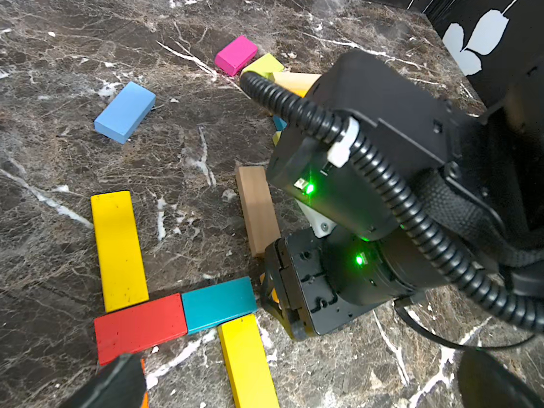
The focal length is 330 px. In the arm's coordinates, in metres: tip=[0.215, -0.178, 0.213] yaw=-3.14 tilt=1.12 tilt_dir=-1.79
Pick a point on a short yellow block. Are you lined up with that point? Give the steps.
Short yellow block: pixel (267, 63)
Spot straight below the gripper: (184, 397)
Gap right in the image ≈ 0.038 m
Gap up in the image ≈ 0.360 m
Image right, in the arm's axes = (cos(yaw), sin(yaw)) = (cos(-3.14), sin(-3.14)) = (-1.000, -0.002)
Image up, in the arm's axes = (-sin(yaw), cos(yaw)) = (0.002, -1.000)
Move = gap right · image right + gap up · image up = 0.038 · (-1.000, -0.002) + 0.360 · (0.002, -1.000) = (-0.037, -0.360) m
Target = tip + move = (0.215, -0.178) + (-0.037, -0.360) = (0.178, -0.538) m
Distance to move = √((-0.037)² + (-0.360)²) = 0.362 m
Lined up (within 0.02 m)? 0.362 ≥ 0.02, so no
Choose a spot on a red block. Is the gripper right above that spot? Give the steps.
Red block: pixel (147, 324)
Spot straight below the gripper: (184, 397)
Gap right in the image ≈ -0.038 m
Gap up in the image ≈ 0.042 m
Image right, in the arm's axes = (cos(yaw), sin(yaw)) = (cos(-3.14), sin(-3.14)) = (-1.000, -0.002)
Image up, in the arm's axes = (-sin(yaw), cos(yaw)) = (0.002, -1.000)
Move = gap right · image right + gap up · image up = -0.038 · (-1.000, -0.002) + 0.042 · (0.002, -1.000) = (0.038, -0.042) m
Target = tip + move = (0.215, -0.178) + (0.038, -0.042) = (0.253, -0.220) m
Distance to move = √(0.038² + (-0.042)²) = 0.057 m
Lined up (within 0.02 m)? 0.057 ≥ 0.02, so no
